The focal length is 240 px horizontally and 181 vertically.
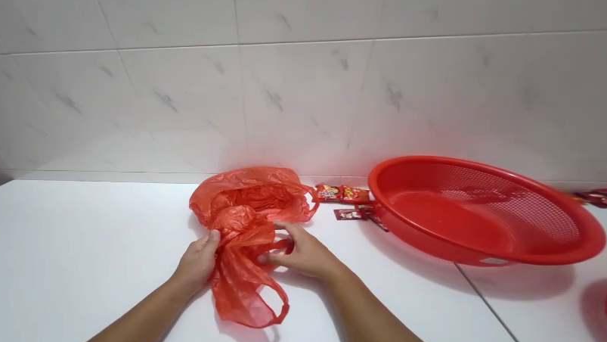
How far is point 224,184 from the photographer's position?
519 millimetres

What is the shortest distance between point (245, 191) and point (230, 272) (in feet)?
0.900

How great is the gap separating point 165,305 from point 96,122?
0.590 meters

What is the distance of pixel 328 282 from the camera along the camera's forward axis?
1.194 feet

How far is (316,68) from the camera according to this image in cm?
49.2

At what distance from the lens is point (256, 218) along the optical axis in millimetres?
387

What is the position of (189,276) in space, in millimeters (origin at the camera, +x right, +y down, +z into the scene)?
(-175, 215, 337)

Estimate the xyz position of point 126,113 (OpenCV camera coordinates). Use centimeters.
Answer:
(-43.7, -18.8, 52.2)

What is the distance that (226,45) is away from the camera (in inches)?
17.62

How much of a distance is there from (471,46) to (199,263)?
681 millimetres

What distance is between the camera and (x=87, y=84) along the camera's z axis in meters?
0.472

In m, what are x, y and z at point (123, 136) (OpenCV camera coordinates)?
(-0.483, -0.122, 0.566)

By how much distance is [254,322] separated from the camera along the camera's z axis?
0.969 feet

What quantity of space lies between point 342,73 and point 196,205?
0.458 metres

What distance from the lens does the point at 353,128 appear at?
1.966ft

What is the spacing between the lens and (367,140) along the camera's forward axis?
629 millimetres

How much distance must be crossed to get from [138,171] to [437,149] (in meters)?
0.829

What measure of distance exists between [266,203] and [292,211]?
7.2 cm
